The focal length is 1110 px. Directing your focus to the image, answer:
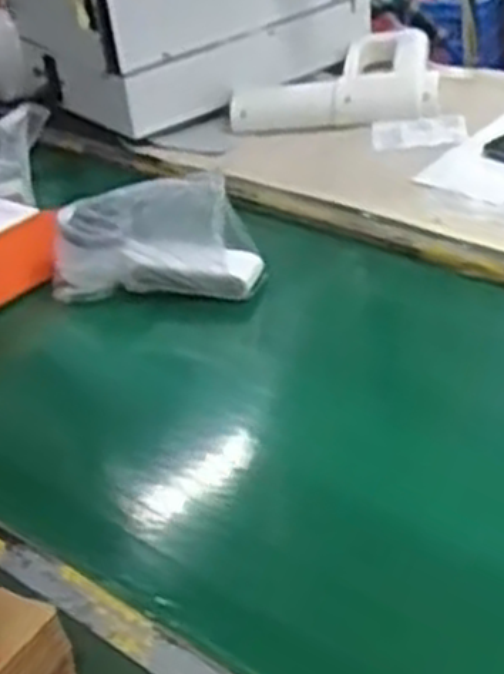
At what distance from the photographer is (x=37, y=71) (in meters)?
1.208

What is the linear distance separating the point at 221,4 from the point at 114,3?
0.121 meters

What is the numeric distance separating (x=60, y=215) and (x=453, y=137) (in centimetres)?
37.8

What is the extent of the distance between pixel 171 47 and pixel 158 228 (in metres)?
0.289

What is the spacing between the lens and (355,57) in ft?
3.946

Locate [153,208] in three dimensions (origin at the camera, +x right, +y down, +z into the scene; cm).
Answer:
(-7.8, -10.0, 90.4)

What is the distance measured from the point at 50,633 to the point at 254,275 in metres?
0.401

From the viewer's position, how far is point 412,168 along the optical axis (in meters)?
0.997

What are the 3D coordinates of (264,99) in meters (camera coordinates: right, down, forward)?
(0.013, -0.230, 1.121)

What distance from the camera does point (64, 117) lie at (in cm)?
117.4

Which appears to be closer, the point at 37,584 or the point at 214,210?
the point at 37,584

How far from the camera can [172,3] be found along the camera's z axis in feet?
3.585

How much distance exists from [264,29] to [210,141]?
0.136 metres

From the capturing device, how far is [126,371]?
1042mm

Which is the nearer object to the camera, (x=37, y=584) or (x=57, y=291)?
(x=37, y=584)

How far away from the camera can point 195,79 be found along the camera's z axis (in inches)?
44.91

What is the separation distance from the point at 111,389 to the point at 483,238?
0.377 m

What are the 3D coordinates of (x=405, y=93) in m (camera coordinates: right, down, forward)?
(0.148, -0.232, 1.096)

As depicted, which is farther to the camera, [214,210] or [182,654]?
[214,210]

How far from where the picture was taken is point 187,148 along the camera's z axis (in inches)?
44.17

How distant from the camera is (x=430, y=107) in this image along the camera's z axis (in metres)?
1.095
